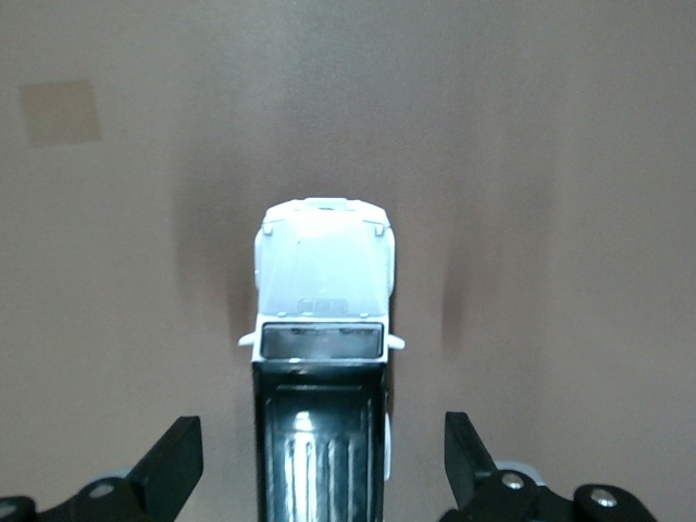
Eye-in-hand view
i need the depth for the white jeep toy seen at column 323, row 295
I need it in cm.
14.4
How far away from the viewer does the spot at column 387, row 268 sit? I need it in cm.
15.2
quick q: the spot at column 89, row 122 under 38 cm from the cam?
yes
What's the camera's distance to the spot at column 347, row 62? I need it in cm.
16.4
